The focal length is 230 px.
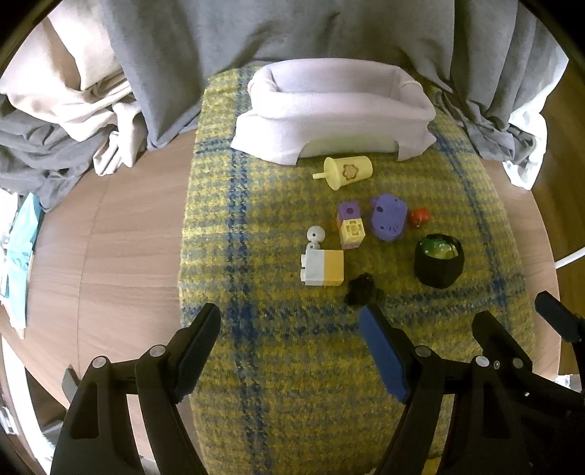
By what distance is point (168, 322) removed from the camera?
9.23 inches

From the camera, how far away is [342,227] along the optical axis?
8.92 inches

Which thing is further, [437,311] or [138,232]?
[138,232]

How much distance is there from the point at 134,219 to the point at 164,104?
21.5 cm

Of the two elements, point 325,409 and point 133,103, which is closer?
point 325,409

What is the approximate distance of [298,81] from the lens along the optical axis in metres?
0.25

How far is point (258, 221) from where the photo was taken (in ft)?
0.88

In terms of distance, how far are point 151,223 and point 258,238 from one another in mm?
167

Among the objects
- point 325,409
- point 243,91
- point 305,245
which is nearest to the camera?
point 325,409

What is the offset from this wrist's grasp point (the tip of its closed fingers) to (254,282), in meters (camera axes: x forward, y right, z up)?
(0.111, -0.037, -0.006)

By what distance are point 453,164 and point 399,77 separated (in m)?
0.17

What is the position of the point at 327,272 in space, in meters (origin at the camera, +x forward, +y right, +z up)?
(0.209, 0.036, -0.026)

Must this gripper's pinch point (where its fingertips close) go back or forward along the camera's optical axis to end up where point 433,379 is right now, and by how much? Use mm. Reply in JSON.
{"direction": "back", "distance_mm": 77}

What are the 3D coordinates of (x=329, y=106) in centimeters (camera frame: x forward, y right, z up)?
(19.5, 4.1, 14.1)

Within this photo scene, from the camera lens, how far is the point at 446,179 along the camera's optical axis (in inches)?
11.14

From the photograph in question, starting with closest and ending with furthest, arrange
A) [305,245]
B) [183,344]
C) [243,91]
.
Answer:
[183,344]
[305,245]
[243,91]

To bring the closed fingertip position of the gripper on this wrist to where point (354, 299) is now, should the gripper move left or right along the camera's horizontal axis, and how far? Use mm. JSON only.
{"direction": "right", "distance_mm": 67}

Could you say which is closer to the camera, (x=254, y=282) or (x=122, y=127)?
(x=254, y=282)

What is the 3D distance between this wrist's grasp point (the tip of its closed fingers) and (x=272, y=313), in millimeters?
105

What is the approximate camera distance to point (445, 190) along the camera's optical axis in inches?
10.87

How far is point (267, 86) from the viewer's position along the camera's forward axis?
206mm

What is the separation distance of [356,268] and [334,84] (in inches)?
10.28

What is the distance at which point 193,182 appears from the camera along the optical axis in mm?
295

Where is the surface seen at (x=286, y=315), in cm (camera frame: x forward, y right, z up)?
(22.7, -0.2, -7.2)

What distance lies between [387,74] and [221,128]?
0.28 metres

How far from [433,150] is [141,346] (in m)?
0.54

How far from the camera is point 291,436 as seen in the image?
0.569 ft
